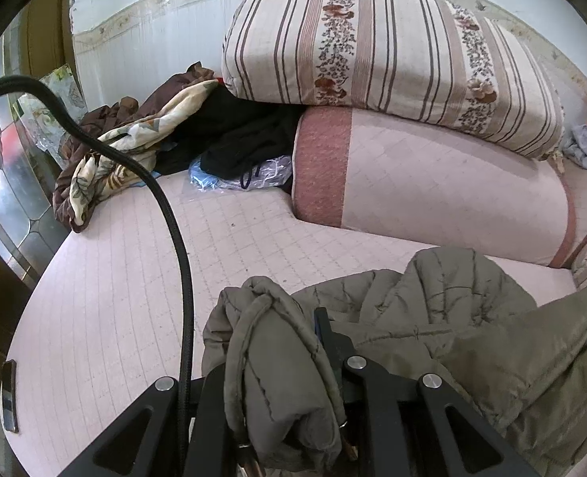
**Question:** What distance is there between the spot at column 402, row 93 and the spot at column 452, row 198 in m? Tell me briefly.
**Answer:** Best guess: 0.216 meters.

**Question:** How far is the spot at column 402, row 93 from me, looking through this camera in m? Tell me briefly.
**Answer:** Its depth is about 0.353 meters.

**Question:** What's the distance from my viewpoint to the spot at column 488, row 171 in m? Tell me briefly.
**Answer:** Depth: 0.365 meters.

**Question:** Give the depth of the spot at column 232, row 214 relative to the camera. Measure in m. Tell me briefly.
**Answer:** Looks like 0.452 meters.

**Question:** distance the spot at column 232, row 214 and the spot at column 255, row 352
Measure in m. Tell me briefly.
**Answer:** Looks like 0.400 meters.

**Question:** is the spot at column 166, row 286 closer than 0.5 meters to the camera
Reply YES or NO.
**Answer:** YES

**Question:** Need depth of the spot at column 463, row 265 from the camera. Measure in m. Tell me briefly.
**Answer:** The depth is 0.216 meters.

**Question:** Please report the distance between the lens and the spot at column 255, row 352. Measure in m. Tell me briefly.
**Answer:** Around 0.075 meters.

